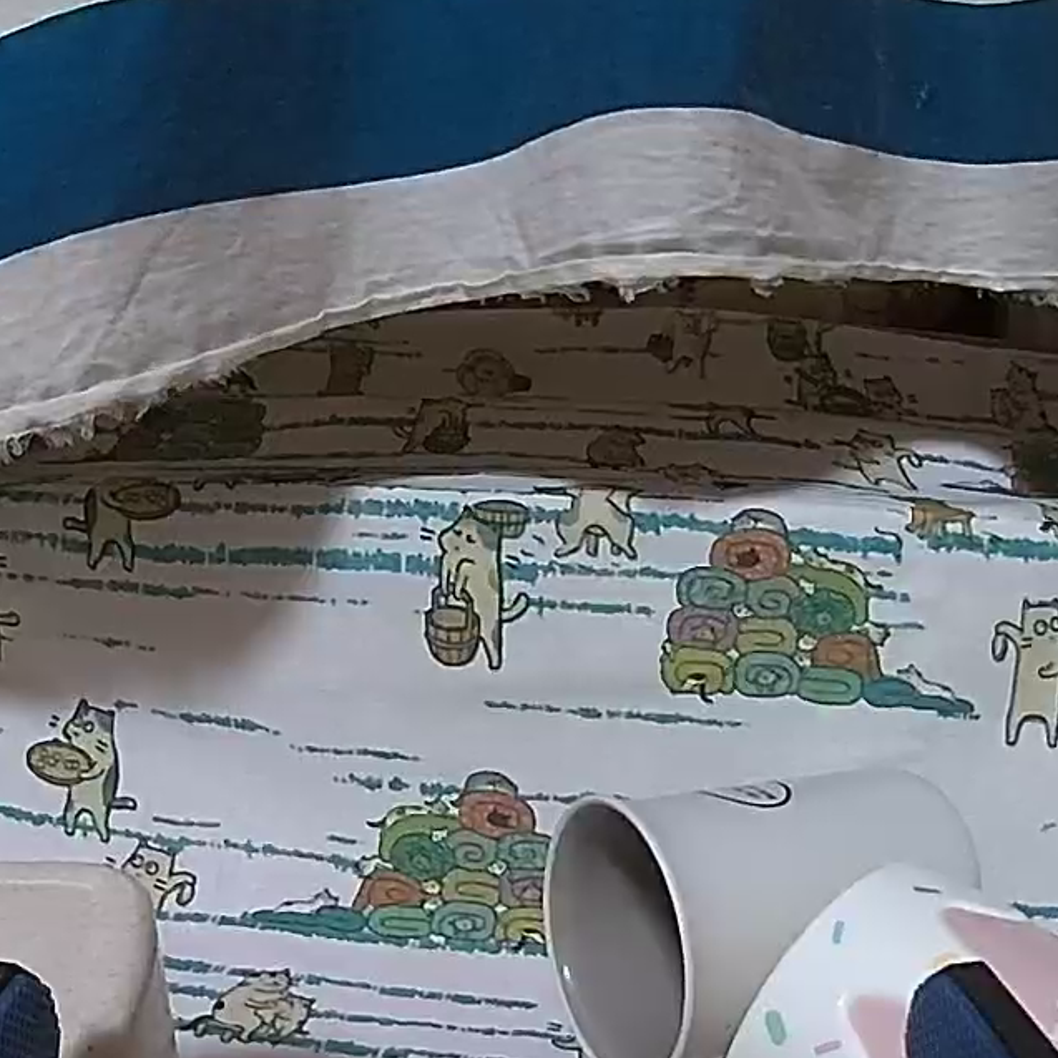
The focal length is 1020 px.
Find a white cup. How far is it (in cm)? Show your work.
Pixel: (656, 972)
Edge pixels: (556, 971), (947, 797)
Apparent span = √((947 - 556)² + (971 - 797)²) = 428 px
True span ≈ 13.1 cm
Distance from the camera = focal length · true span / apparent span = 1020 · 13.1 / 428 = 31.2 cm
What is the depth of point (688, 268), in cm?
24.5
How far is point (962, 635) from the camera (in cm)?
32.0
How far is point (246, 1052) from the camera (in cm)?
28.1
